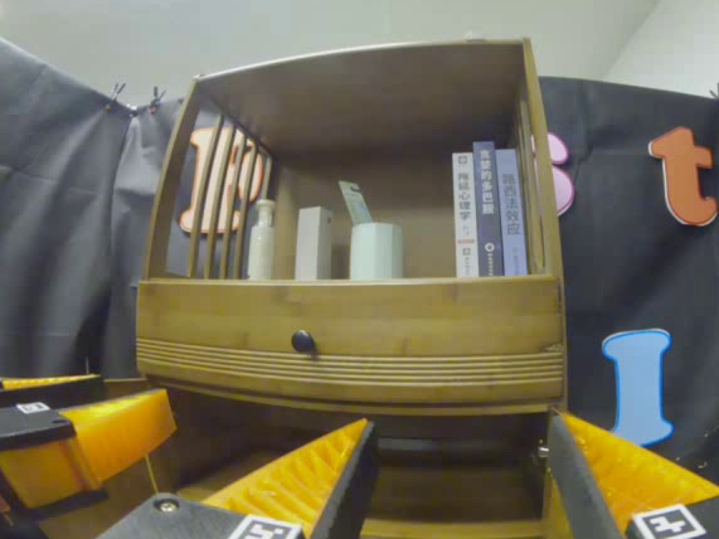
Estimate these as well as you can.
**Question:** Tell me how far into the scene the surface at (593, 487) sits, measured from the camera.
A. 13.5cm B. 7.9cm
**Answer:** B.

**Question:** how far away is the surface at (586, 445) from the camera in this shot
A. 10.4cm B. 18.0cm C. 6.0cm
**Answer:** A.

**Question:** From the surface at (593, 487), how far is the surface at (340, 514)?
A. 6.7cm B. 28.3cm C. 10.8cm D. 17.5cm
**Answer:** A.

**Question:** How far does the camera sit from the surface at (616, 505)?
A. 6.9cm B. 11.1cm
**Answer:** A.

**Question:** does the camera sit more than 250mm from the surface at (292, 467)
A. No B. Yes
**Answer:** A.

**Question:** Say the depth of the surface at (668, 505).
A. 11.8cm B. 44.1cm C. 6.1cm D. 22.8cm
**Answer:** C.

